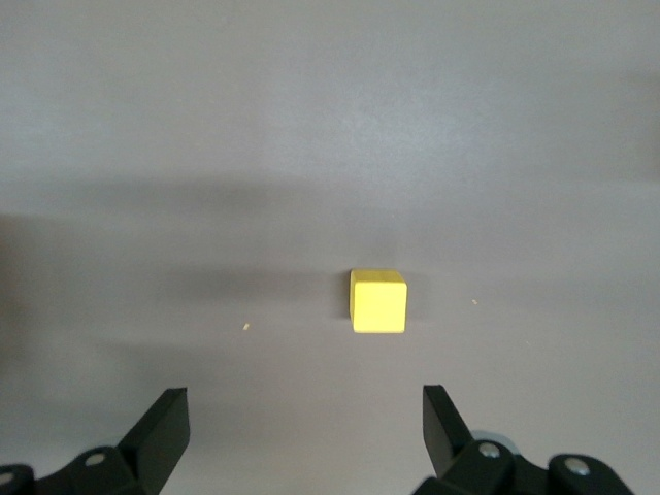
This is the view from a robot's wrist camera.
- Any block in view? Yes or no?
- Yes
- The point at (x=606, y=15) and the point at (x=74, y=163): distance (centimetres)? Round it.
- 53 centimeters
